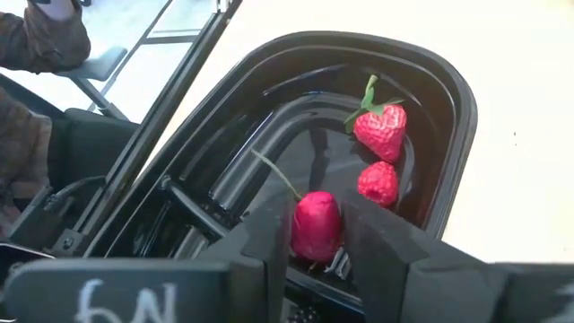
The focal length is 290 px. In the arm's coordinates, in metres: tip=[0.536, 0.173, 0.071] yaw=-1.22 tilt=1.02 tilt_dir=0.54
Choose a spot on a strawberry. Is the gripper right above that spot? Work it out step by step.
Strawberry: at (381, 130)
Spot straight below the gripper: (342, 267)
Gap right in the image ≈ 0.035 m
Gap up in the image ≈ 0.073 m
Image right, in the arm's axes = (cos(yaw), sin(yaw)) = (cos(-1.22), sin(-1.22)) = (0.344, -0.939)
Image up, in the arm's axes = (-sin(yaw), cos(yaw)) = (0.939, 0.344)
Move = gap right × image right + gap up × image up = 0.035 × (0.344, -0.939) + 0.073 × (0.939, 0.344) = (0.081, -0.008) m
Target = tip + move = (0.536, 0.173) + (0.081, -0.008) = (0.617, 0.165) m
Length of the move = √(0.081² + (-0.008)²) = 0.081 m
Lined up (within 0.02 m)? 0.081 ≥ 0.02, so no
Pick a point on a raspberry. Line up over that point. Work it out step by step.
Raspberry: at (378, 182)
Spot straight below the gripper: (342, 267)
Gap right in the image ≈ 0.028 m
Gap up in the image ≈ 0.042 m
Image right, in the arm's axes = (cos(yaw), sin(yaw)) = (cos(-1.22), sin(-1.22)) = (0.344, -0.939)
Image up, in the arm's axes = (-sin(yaw), cos(yaw)) = (0.939, 0.344)
Move = gap right × image right + gap up × image up = 0.028 × (0.344, -0.939) + 0.042 × (0.939, 0.344) = (0.049, -0.012) m
Target = tip + move = (0.536, 0.173) + (0.049, -0.012) = (0.585, 0.161) m
Length of the move = √(0.049² + (-0.012)²) = 0.050 m
Lined up before moving (within 0.02 m)? 0.050 ≥ 0.02, so no
